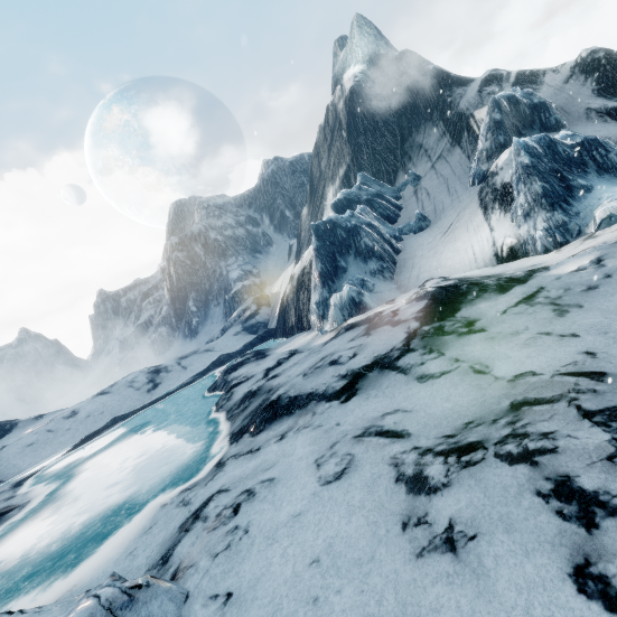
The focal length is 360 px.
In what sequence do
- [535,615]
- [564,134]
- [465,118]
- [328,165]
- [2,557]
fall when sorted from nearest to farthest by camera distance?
[535,615], [2,557], [564,134], [465,118], [328,165]

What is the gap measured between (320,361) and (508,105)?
81.8 feet

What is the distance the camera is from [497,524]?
391cm

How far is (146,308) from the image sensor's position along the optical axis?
79.6 metres

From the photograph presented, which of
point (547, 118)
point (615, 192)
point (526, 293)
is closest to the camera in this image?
point (526, 293)

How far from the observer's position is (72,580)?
870 cm

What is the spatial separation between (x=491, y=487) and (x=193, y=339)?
62763 mm

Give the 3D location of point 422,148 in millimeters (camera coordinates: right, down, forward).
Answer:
(11877, -16660, 36411)

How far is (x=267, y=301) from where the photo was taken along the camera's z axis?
162ft

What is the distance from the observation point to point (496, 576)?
3.44 m

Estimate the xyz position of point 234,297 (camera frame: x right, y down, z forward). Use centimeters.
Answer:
(-1151, -181, 5650)

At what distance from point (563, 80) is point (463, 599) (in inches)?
1502

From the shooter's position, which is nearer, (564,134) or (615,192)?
(615,192)

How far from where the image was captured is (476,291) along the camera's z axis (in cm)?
1287

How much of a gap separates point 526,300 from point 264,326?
120ft

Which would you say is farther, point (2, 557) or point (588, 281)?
point (2, 557)

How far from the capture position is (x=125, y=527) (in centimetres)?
1012

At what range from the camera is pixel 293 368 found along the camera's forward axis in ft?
51.8

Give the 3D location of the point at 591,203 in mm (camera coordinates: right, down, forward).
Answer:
(13430, -4999, 16385)

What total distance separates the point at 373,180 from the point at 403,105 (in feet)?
38.2

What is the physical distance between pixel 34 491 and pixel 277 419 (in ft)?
55.7

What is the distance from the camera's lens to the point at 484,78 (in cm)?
3388

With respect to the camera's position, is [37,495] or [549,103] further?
[549,103]
